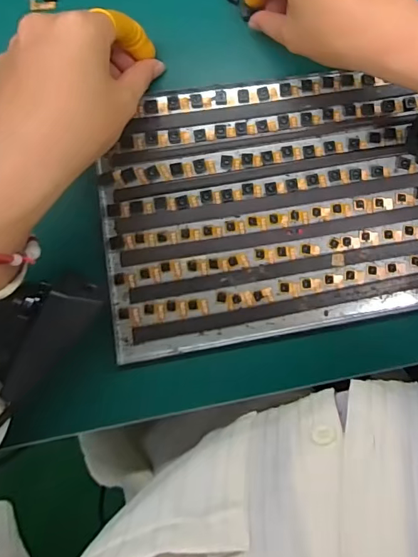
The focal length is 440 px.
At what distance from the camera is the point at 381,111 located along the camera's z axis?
0.950 feet

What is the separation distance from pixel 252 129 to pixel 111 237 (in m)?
0.122

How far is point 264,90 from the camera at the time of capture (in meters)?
0.299

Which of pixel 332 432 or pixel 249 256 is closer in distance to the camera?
pixel 332 432

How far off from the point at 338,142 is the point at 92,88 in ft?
0.549

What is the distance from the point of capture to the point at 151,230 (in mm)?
326

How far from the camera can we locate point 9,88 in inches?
9.36

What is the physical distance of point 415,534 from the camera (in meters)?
0.205

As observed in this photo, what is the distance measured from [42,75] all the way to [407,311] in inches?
11.01

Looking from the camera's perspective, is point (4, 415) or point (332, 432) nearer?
point (332, 432)

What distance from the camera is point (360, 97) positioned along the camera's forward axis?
0.291m

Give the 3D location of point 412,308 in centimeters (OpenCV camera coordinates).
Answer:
(14.9, 2.0, 31.8)

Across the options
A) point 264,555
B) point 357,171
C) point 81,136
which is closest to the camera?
point 264,555

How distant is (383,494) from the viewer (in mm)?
222

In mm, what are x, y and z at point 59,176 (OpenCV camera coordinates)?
(-77, -58, 248)

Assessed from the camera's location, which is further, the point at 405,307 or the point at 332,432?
the point at 405,307

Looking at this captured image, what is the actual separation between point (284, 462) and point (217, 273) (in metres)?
0.125

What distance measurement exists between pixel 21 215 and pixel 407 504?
0.744 feet

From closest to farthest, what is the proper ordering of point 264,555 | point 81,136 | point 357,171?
point 264,555 → point 81,136 → point 357,171

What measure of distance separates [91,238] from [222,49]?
35.7cm

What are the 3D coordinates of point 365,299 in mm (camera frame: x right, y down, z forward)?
(113, 13, 320)

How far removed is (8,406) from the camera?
1.049 feet

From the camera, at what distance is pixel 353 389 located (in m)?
0.271
